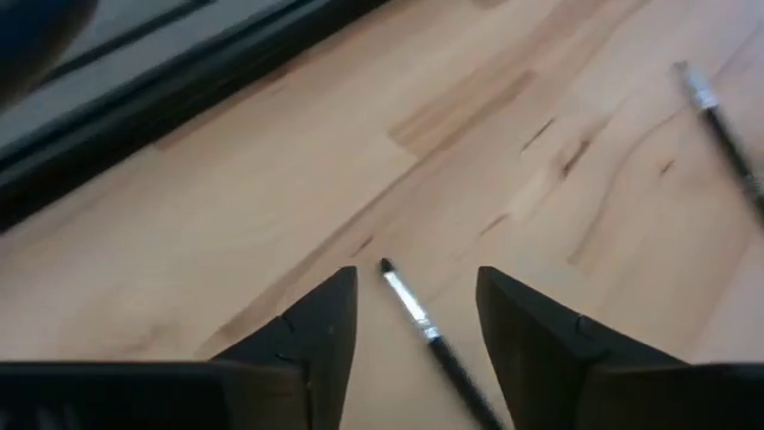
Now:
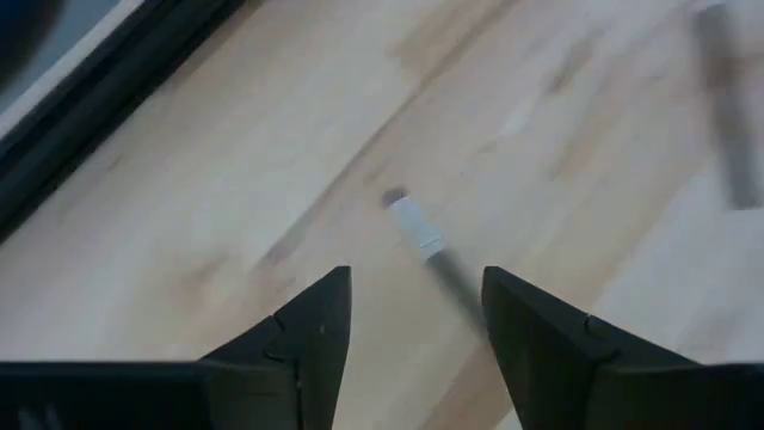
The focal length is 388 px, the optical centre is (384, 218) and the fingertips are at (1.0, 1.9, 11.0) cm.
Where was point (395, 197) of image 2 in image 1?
[386, 268]
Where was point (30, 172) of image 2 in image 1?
out of view
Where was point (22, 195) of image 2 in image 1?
out of view
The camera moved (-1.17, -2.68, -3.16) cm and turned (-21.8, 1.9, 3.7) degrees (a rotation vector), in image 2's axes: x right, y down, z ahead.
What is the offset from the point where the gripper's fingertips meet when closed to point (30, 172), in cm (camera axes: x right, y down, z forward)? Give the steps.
Match in image 1: out of view, so can't triangulate
Depth ≈ 16.7 cm
Right of the camera ≈ -15.5 cm
Down from the camera ≈ -2.0 cm
From the fingertips = (right, down, depth) − fingertips = (-15.5, -2.0, 16.7) − (1.0, 1.9, 11.0) = (-16.5, -3.9, 5.7) cm
Between the fingers? no
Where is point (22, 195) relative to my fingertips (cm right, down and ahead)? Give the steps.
Match in image 1: out of view, so can't triangulate
Depth ≈ 17.1 cm
Right of the camera ≈ -16.2 cm
Down from the camera ≈ -1.0 cm
From the fingertips = (right, down, depth) − fingertips = (-16.2, -1.0, 17.1) − (1.0, 1.9, 11.0) = (-17.2, -2.9, 6.1) cm
Between the fingers? no
